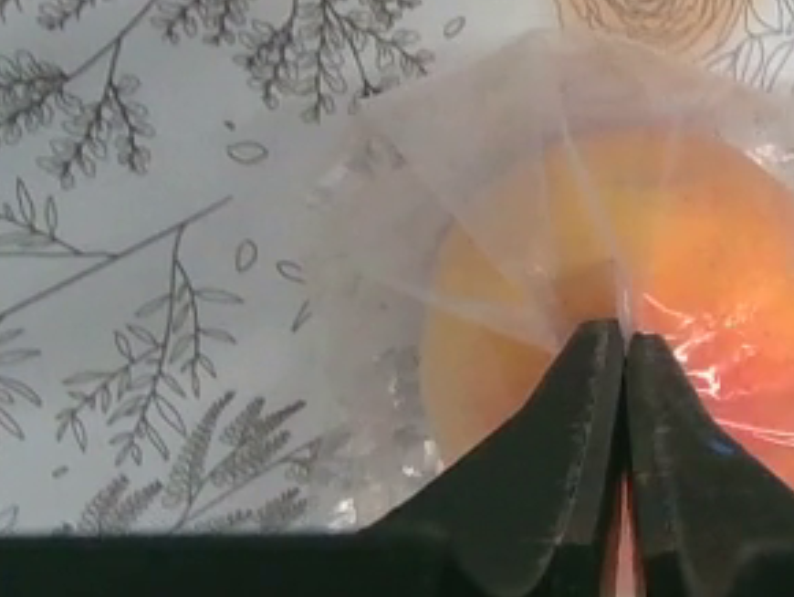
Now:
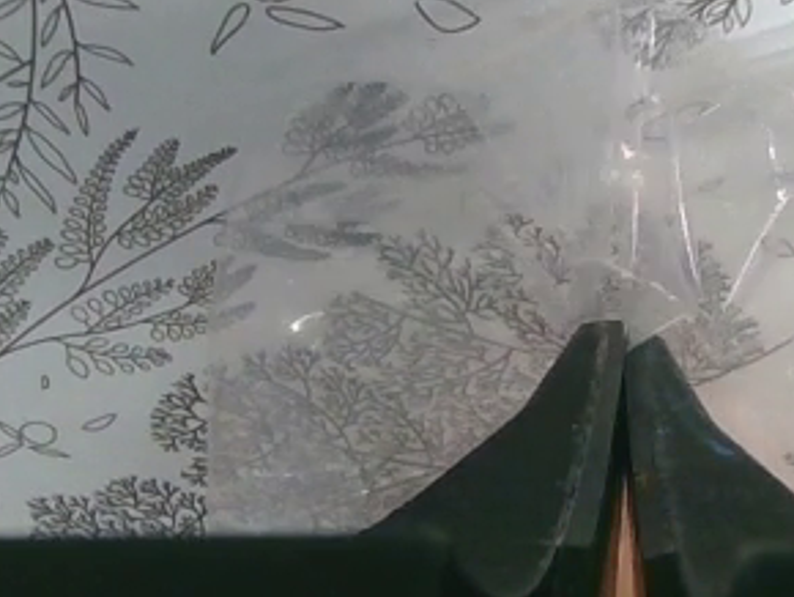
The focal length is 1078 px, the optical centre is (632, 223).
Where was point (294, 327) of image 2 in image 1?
hidden
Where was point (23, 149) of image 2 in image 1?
[150, 411]
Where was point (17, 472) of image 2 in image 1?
out of view
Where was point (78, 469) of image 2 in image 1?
out of view
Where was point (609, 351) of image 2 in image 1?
on the gripper
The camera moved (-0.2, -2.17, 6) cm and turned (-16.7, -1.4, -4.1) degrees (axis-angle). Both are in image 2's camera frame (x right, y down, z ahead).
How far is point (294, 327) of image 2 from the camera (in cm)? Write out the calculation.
In image 1: hidden, so can't triangulate
Depth by eye: about 18.1 cm
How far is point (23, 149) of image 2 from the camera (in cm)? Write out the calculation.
In image 1: (150, 411)
Lens distortion: small
With the camera's turn undone = (150, 411) rotated by (16.7, 1.4, 4.1) degrees = (182, 61)
Disparity in x = 182 - 23 = 159 px
Pixels from centre = 182 - 632 = -450 px
Depth = (focal length * move right - pixels from centre * move ahead) / disparity = (1078 * (-0.2) - (-450) * 6) / 159 = (-215.6 - (-2700)) / 159 = 2484.4 / 159 = 15.6 cm
